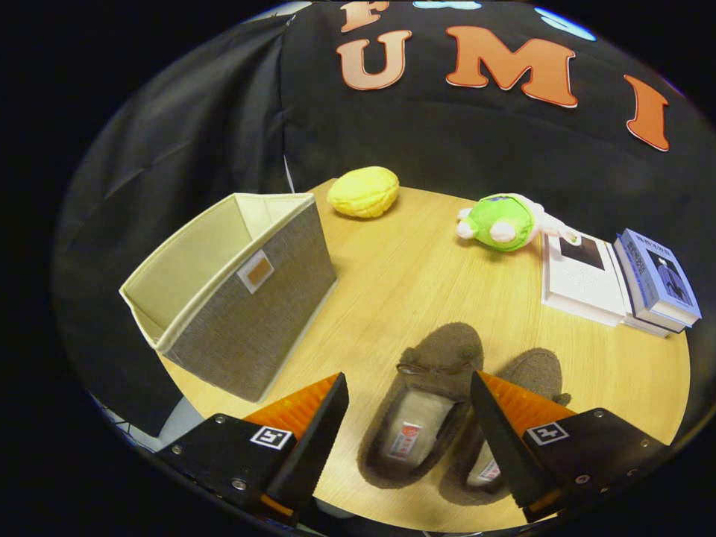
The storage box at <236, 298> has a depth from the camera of 22 cm.
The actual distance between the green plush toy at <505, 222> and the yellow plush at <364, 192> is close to 30 cm.
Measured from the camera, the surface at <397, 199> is 64 cm away.
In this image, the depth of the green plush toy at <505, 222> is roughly 34 cm.
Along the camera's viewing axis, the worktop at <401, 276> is 41 cm out.
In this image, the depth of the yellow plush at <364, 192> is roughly 51 cm.
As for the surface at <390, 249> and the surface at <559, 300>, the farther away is the surface at <390, 249>.
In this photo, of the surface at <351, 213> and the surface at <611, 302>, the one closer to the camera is the surface at <611, 302>.
